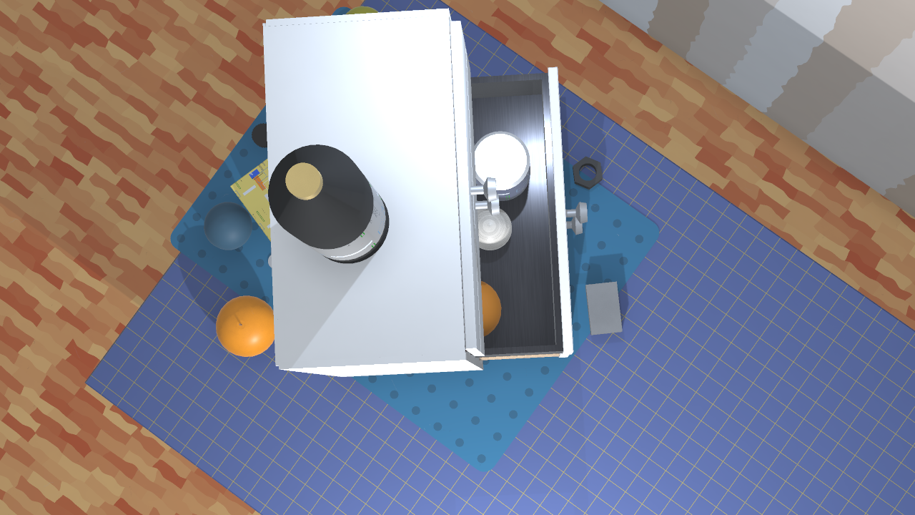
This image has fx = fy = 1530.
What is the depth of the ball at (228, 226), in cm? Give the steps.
Actual size ≈ 6.5 cm
Opposite edges: (211, 209), (245, 243)
Apparent size = √((245 − 211)² + (243 − 209)²) = 48 px
Depth = focal length × actual size ÷ apparent size = 1530 × 6.5 ÷ 48 = 207.2 cm
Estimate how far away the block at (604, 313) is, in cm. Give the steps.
Actual size ≈ 6.7 cm
Opposite edges: (601, 283), (606, 332)
Apparent size = √((606 − 601)² + (332 − 283)²) = 49 px
Depth = focal length × actual size ÷ apparent size = 1530 × 6.7 ÷ 49 = 209.2 cm
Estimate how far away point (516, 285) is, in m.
1.982
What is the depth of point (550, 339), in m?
1.973
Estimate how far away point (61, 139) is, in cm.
296.9
